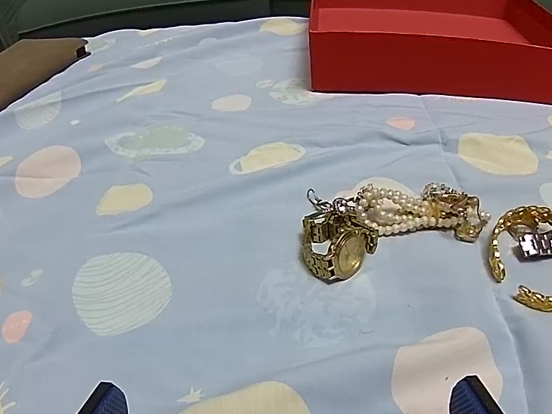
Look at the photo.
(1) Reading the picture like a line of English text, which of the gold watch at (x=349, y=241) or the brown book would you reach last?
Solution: The gold watch
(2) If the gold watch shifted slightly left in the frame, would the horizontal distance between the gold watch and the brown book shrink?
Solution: Yes
